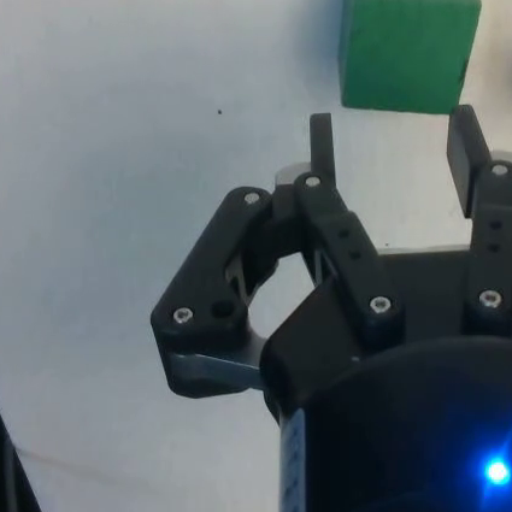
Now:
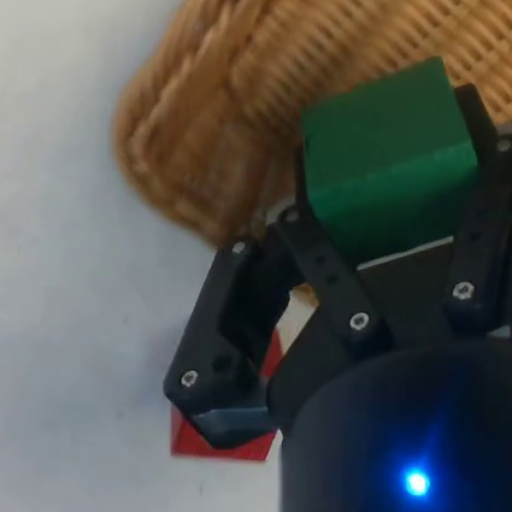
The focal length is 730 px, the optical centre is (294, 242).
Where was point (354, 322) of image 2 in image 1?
moved
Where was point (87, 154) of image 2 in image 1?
out of view
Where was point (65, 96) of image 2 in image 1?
out of view
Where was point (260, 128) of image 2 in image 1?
out of view
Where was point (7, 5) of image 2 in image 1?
out of view
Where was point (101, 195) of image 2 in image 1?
out of view
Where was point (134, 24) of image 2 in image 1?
out of view
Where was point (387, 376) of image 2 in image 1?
on the gripper
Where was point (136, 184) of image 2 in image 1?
out of view
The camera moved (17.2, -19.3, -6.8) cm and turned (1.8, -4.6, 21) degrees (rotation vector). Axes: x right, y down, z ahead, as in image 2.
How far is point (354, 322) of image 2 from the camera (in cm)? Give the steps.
In image 1: it moved, so can't triangulate
Depth ≈ 13.8 cm
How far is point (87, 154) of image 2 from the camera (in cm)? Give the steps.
In image 1: out of view, so can't triangulate
Depth ≈ 32.0 cm
